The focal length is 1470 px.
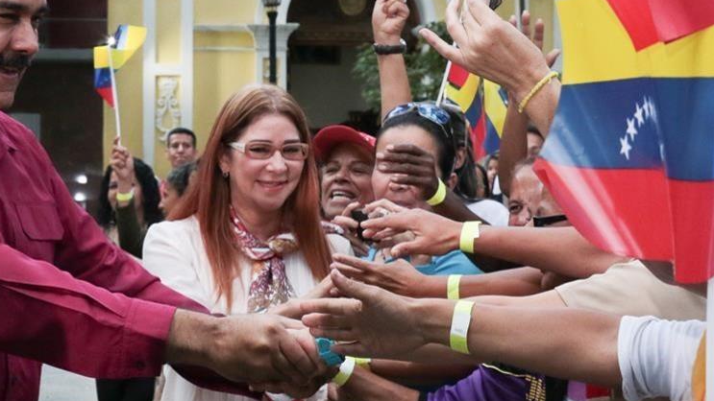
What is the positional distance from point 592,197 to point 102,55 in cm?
848

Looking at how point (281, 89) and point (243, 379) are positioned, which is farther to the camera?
point (281, 89)

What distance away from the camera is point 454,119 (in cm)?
541

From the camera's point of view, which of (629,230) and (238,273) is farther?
(238,273)

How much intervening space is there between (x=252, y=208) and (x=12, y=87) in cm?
143

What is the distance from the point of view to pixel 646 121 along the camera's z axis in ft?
7.75

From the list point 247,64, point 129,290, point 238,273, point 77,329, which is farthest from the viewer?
point 247,64

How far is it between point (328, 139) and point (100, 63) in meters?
5.51

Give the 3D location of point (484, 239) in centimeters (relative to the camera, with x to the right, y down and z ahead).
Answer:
(32, 10, 374)

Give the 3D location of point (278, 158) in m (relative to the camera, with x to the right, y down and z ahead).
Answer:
(-0.24, -0.13, 4.51)

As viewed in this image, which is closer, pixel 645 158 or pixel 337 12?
pixel 645 158

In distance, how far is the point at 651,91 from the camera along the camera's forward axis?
7.37 ft

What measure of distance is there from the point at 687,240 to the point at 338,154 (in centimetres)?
359

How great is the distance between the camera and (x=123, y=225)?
26.5 feet

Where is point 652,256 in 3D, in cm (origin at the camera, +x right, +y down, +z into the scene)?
(47, 9, 233)

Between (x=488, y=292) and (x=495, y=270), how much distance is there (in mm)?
719

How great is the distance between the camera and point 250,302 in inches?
171

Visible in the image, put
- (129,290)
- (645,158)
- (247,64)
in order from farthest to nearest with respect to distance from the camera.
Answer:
(247,64)
(129,290)
(645,158)

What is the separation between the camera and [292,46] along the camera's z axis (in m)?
27.6

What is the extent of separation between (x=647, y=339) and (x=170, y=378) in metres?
2.09

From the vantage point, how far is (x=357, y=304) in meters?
2.99

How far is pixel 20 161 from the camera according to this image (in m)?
3.36

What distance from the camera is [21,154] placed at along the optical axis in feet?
11.1
